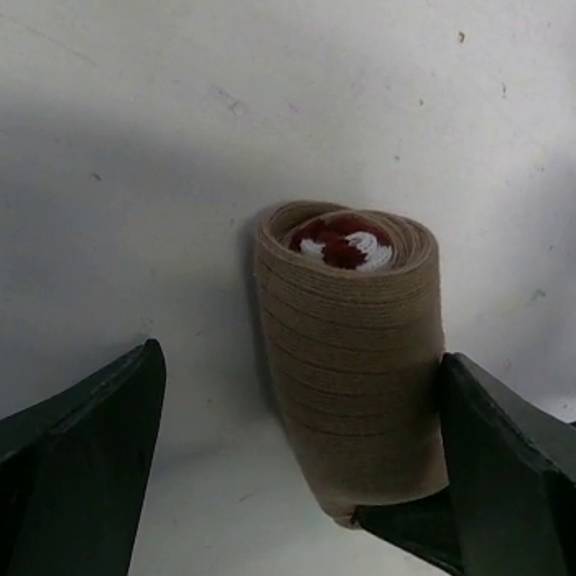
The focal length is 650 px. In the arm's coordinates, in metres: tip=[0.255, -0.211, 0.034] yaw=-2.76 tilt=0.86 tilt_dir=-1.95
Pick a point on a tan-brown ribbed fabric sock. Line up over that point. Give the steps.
Tan-brown ribbed fabric sock: pixel (353, 339)
Where the gripper would land: (301, 363)
Error right in the picture ≈ 0.004 m
Error up in the picture ≈ 0.009 m
Picture right, in the arm's axes = (cos(yaw), sin(yaw)) = (cos(-2.76), sin(-2.76)) = (-0.928, -0.372)
Picture up, in the arm's axes = (-sin(yaw), cos(yaw)) = (0.372, -0.928)
Move = error right × picture right + error up × picture up = 0.004 × (-0.928, -0.372) + 0.009 × (0.372, -0.928) = (0.000, -0.010) m
Goal = tip + move = (0.255, -0.211) + (0.000, -0.010) = (0.255, -0.221) m
Distance to move = √(0.000² + (-0.010)²) = 0.010 m
Already lined up (within 0.02 m)? 0.010 < 0.02, so yes
